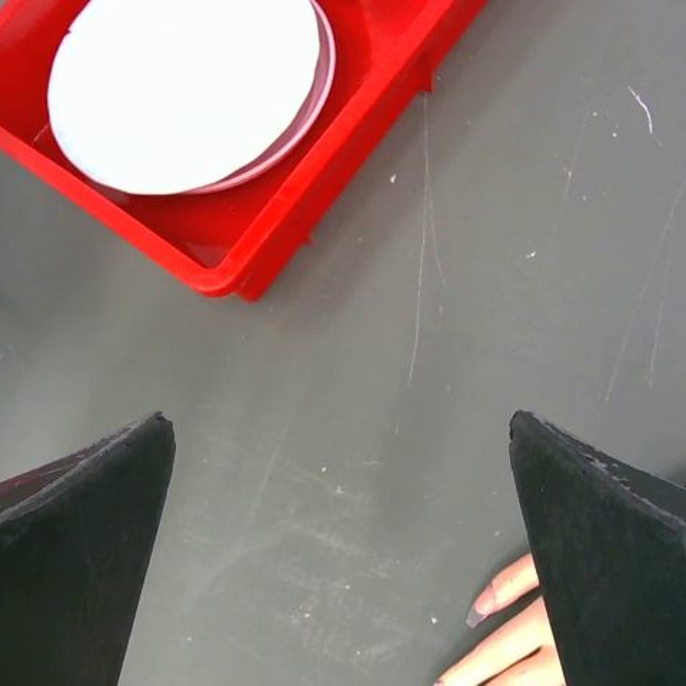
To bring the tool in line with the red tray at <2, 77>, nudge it left.
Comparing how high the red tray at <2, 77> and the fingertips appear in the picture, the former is higher.
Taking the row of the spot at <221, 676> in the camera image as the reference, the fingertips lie above it.
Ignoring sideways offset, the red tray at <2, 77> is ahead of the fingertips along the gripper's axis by 13.6 in.
